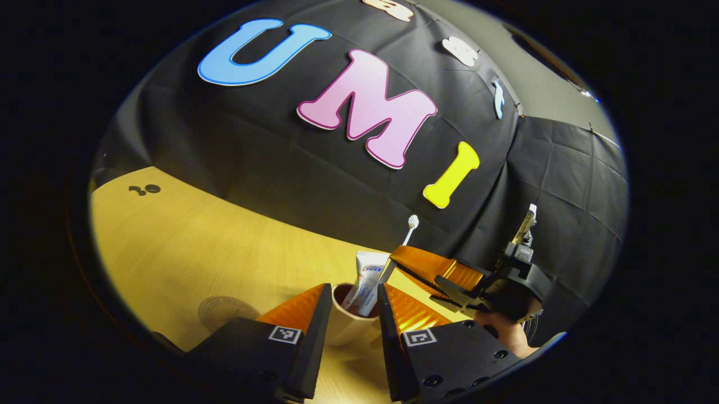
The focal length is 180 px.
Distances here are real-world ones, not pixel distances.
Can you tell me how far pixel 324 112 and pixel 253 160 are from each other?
0.753ft

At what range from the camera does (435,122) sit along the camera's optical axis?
50.3 cm

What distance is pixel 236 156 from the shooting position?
37.0 cm

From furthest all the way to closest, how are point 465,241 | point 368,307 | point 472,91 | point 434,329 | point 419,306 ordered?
point 465,241, point 472,91, point 368,307, point 419,306, point 434,329

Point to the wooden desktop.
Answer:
(186,247)

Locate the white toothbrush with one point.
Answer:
(412,223)

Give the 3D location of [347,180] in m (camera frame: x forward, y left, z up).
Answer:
(0.510, 0.035, 0.082)

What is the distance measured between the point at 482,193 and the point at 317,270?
0.829m

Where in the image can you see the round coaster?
[225, 311]

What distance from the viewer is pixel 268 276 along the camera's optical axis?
0.279 m

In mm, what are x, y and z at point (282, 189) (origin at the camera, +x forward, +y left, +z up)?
(465, 215, 53)

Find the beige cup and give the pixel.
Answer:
[347,326]

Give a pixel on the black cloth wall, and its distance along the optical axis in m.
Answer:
[269,168], 0.421 m

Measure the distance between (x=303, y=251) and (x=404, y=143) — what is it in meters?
0.456

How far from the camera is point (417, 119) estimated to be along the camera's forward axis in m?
0.480

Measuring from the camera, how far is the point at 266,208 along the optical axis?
1.578 ft

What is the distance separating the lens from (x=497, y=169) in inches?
28.10

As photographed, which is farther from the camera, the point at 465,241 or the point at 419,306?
the point at 465,241

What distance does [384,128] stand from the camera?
462 millimetres

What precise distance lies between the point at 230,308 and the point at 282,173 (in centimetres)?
38.3

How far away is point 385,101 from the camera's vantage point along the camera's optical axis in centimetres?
42.2

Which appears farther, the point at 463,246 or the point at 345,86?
the point at 463,246

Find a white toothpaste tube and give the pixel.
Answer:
(366, 276)
